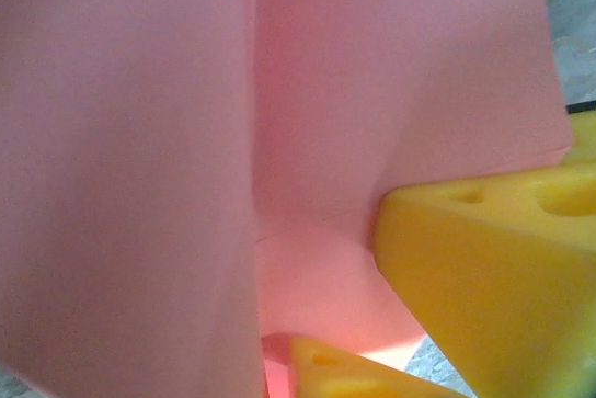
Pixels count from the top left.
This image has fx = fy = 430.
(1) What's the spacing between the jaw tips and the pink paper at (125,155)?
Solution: 5.6 cm, roughly.
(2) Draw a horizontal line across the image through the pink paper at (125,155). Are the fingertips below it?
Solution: Yes.
